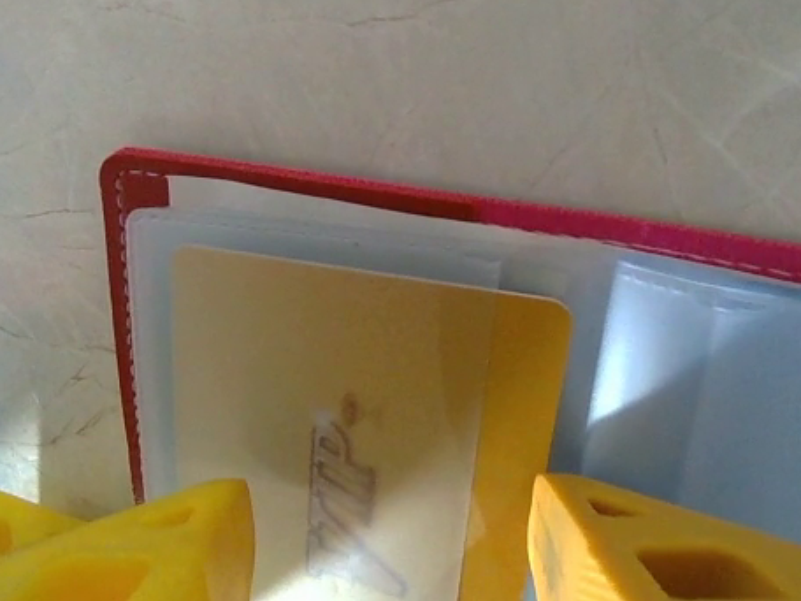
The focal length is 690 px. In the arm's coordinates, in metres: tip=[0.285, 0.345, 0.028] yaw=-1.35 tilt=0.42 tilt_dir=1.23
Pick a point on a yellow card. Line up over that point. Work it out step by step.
Yellow card: at (334, 385)
Where the gripper would land: (403, 493)
Error right in the picture ≈ -0.010 m
Error up in the picture ≈ 0.016 m
Picture right, in the arm's axes = (cos(yaw), sin(yaw)) = (cos(-1.35), sin(-1.35)) = (0.219, -0.976)
Picture up, in the arm's axes = (-sin(yaw), cos(yaw)) = (0.976, 0.219)
Move = error right * picture right + error up * picture up = -0.010 * (0.219, -0.976) + 0.016 * (0.976, 0.219) = (0.013, 0.013) m
Goal = tip + move = (0.285, 0.345) + (0.013, 0.013) = (0.298, 0.358) m
Distance to move = sqrt(0.013^2 + 0.013^2) = 0.018 m
Lined up before the move (within 0.02 m)? 0.018 < 0.02, so yes
